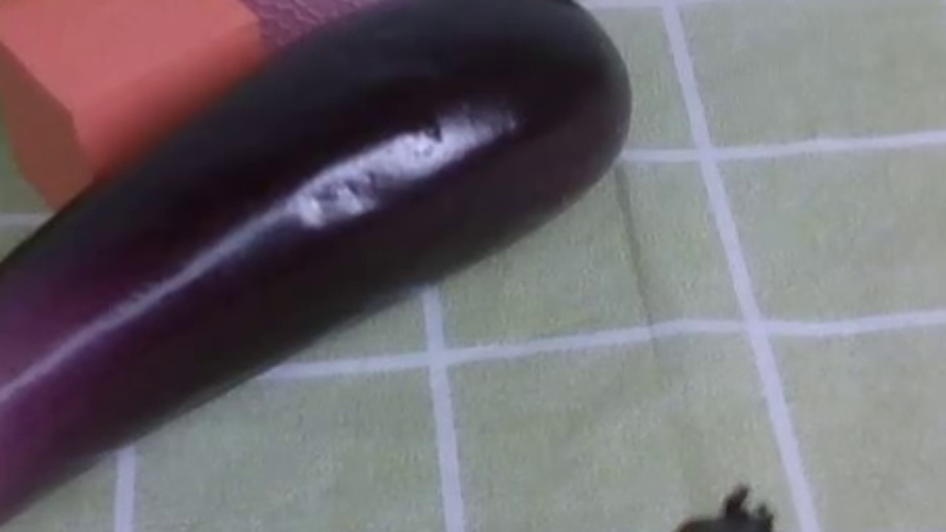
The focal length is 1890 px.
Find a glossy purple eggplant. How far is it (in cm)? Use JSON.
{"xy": [417, 128], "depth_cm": 27.9}
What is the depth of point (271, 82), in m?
0.286
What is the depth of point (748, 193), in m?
0.308
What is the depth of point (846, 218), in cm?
30.2
